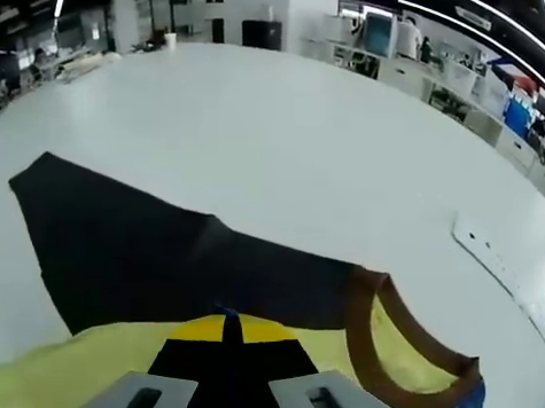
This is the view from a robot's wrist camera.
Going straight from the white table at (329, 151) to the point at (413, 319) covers 8.7 inches.
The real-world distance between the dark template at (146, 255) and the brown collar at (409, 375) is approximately 8.5 inches.
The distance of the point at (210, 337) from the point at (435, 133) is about 22.3 inches.
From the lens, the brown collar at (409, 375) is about 4.5 inches away.
